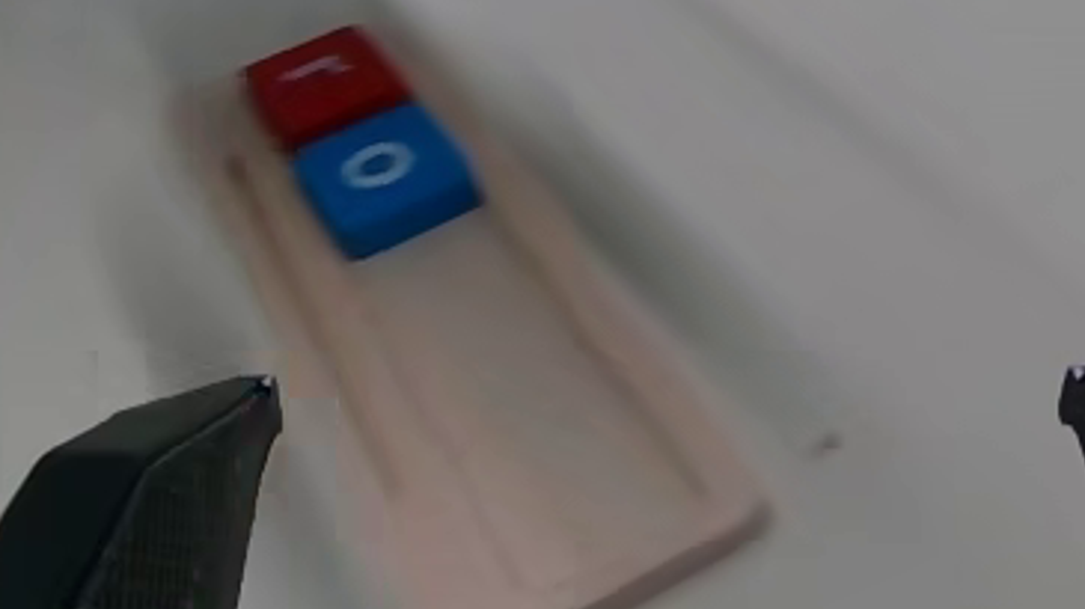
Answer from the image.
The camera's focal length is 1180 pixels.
Operator: If a printer prints this photo starting from its top edge, which of the blue block at [384, 176] or the red tile at [325, 81] gets printed first?
Robot: The red tile
Operator: If the robot turns its camera a little to the left, does the red tile at [325, 81] move toward the middle of the view?
Robot: Yes
